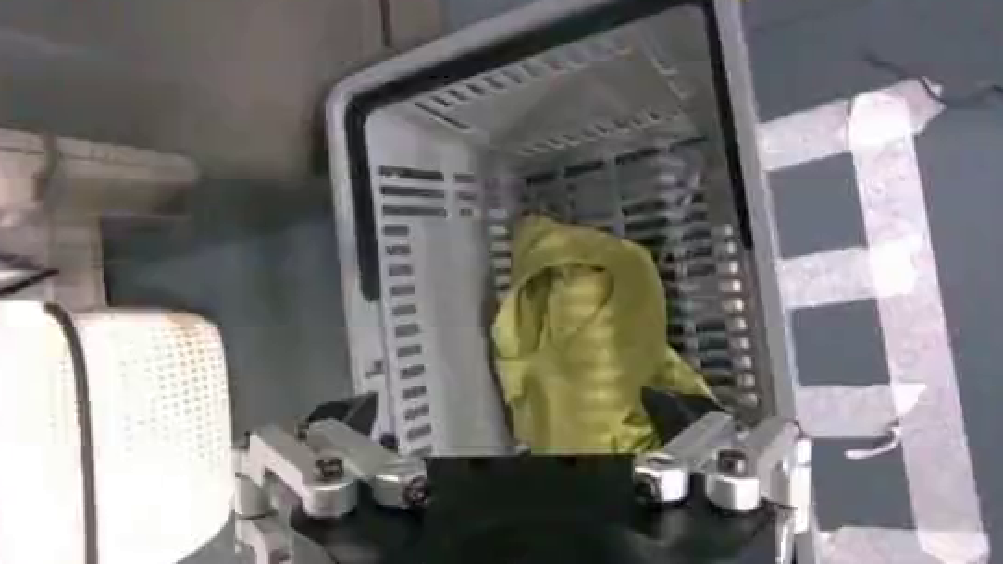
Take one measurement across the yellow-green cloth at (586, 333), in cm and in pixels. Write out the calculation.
Real size ≈ 15.3 cm
Edges: (498, 372), (663, 300)
Size in pixels = sqrt((663 - 498)^2 + (372 - 300)^2) = 180 px
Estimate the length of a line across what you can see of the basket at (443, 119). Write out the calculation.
Real size ≈ 28.6 cm
Edges: (339, 235), (763, 177)
Size in pixels = sqrt((763 - 339)^2 + (235 - 177)^2) = 428 px
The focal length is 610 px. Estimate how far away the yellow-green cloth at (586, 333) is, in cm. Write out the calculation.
Distance from the camera = focal length * real size / size in pixels = 610 * 15.3 / 180 = 51.9 cm
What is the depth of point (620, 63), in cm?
42.8
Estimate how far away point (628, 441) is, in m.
0.491
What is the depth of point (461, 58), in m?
0.421
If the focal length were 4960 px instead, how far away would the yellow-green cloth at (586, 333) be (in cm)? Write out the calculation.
Distance from the camera = focal length * real size / size in pixels = 4960 * 15.3 / 180 = 421.6 cm
